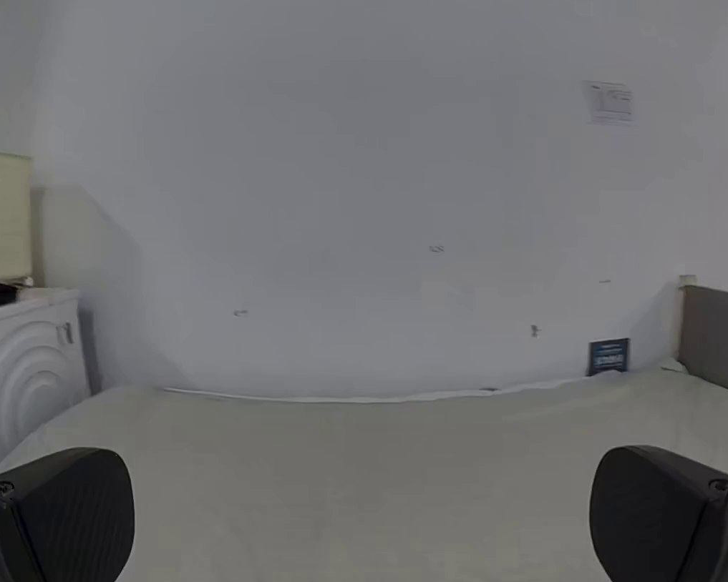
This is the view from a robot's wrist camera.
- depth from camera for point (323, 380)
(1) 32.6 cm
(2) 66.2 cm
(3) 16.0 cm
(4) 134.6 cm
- 4
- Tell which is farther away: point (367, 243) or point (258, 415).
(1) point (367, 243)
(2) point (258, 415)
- 1
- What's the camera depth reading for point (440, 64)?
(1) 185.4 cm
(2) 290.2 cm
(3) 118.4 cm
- 3
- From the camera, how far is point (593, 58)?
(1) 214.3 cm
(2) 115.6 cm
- 2
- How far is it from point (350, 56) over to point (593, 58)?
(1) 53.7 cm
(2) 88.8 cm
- 2
